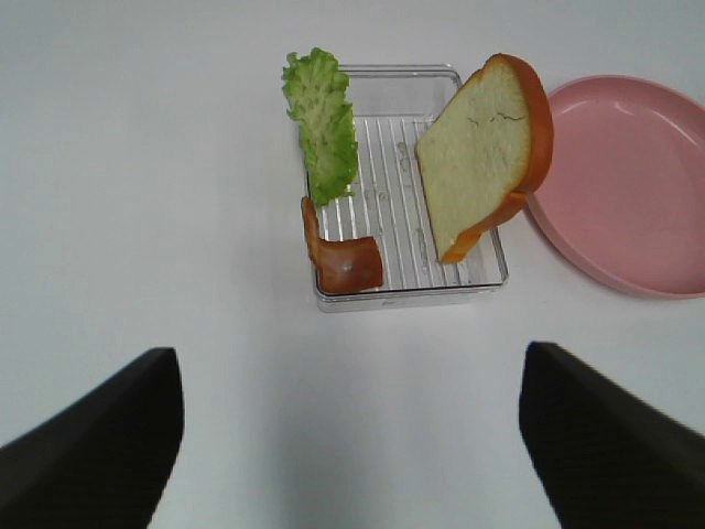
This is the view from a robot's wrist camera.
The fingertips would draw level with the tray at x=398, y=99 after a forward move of 37.1 cm.
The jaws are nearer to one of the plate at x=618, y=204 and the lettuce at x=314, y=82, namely the lettuce.
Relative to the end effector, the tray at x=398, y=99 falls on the right.
